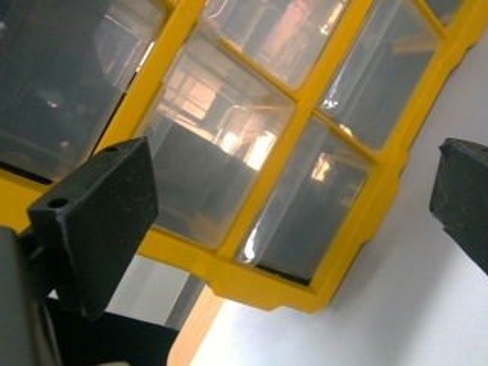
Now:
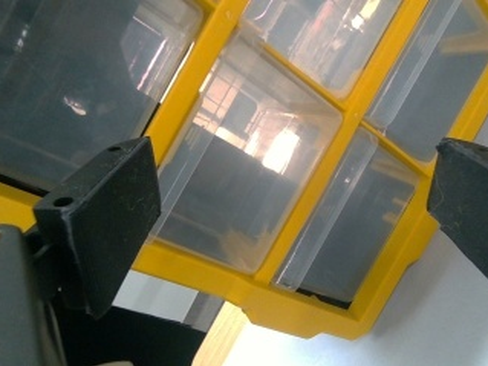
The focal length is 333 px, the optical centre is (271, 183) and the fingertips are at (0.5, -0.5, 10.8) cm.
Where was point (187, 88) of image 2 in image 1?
[150, 77]
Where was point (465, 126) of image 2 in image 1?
[410, 117]
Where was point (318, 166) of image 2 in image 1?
[274, 151]
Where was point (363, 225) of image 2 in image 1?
[319, 208]
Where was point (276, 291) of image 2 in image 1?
[237, 265]
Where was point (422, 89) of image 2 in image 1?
[371, 83]
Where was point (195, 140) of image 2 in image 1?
[156, 125]
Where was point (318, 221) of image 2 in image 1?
[277, 203]
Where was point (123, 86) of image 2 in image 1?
[93, 79]
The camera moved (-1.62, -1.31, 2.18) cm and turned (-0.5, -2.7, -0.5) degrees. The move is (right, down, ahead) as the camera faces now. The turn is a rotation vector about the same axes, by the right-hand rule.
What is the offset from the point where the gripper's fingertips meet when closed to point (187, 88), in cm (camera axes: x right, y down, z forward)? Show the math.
Match in image 1: (150, 77)
Lens distortion: small
Corrected for the turn = (150, 77) rotated by (0.5, 2.7, 0.5) degrees = (168, 75)
Parallax in x = 168 - 187 = -19 px
Pixels from centre = 168 - 271 = -103 px
Depth = (focal length * move right - pixels from centre * move ahead) / parallax = (333 * (-1.62) - (-103) * 2.18) / (-19) = (-539.46 - (-224.54)) / (-19) = -314.92 / (-19) = 16.6 cm
Right of the camera = (x - centre x) * depth / focal length = (187 - 271) * 16.6 / 333 = -4.2 cm
Down from the camera = (y - centre y) * depth / focal length = (88 - 183) * 16.6 / 333 = -4.7 cm
From the fingertips = (right, down, depth) - fingertips = (-4.2, -4.7, 16.6) - (0.5, -0.5, 10.8) = (-4.7, -4.2, 5.8) cm
Between the fingers? no
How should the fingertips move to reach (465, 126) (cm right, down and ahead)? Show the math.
Match in image 1: (410, 117)
Lens distortion: small
Corrected for the turn = (410, 117) rotated by (0.5, 2.7, 0.5) degrees = (430, 114)
Parallax in x = 430 - 465 = -35 px
Pixels from centre = 430 - 271 = 159 px
Depth = (focal length * move right - pixels from centre * move ahead) / parallax = (333 * (-1.62) - 159 * 2.18) / (-35) = (-539.46 - 346.62) / (-35) = -886.08 / (-35) = 25.3 cm
Right of the camera ~ 14.9 cm
Down from the camera ~ -4.4 cm
From the fingertips = (right, down, depth) - fingertips = (14.9, -4.4, 25.3) - (0.5, -0.5, 10.8) = (14.4, -3.9, 14.5) cm
Between the fingers? no
